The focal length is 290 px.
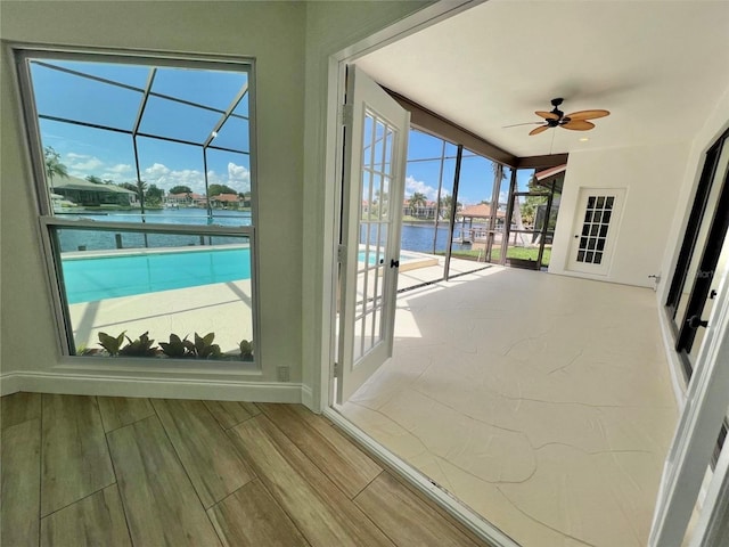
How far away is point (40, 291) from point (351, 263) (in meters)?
1.94

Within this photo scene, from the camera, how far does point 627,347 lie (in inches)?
121

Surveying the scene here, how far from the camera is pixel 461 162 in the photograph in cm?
520

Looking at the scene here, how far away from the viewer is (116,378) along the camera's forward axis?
1921mm

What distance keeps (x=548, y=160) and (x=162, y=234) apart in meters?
7.73

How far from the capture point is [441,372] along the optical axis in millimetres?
2463

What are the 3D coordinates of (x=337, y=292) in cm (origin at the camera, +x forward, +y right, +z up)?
(180, -16, -12)

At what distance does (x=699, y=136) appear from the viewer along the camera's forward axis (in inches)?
178

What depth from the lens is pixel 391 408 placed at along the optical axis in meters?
1.97

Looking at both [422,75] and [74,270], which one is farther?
[422,75]

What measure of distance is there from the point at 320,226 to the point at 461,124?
168 inches

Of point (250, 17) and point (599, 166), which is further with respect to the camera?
point (599, 166)

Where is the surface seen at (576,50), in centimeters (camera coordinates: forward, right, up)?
(256, 185, 194)

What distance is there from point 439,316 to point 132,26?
364cm

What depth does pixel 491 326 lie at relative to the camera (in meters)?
3.50

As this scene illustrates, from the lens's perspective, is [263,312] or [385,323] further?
[385,323]

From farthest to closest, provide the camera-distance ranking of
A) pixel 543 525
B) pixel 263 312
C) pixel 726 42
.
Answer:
pixel 726 42
pixel 263 312
pixel 543 525

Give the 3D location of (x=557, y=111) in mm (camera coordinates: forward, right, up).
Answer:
(3594, 2368, 1991)

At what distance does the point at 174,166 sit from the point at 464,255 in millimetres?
8985

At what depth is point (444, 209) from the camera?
8.19 m

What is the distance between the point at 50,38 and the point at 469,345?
3.63 meters

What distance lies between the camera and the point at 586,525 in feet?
4.13

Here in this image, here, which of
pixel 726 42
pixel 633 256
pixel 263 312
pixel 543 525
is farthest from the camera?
pixel 633 256
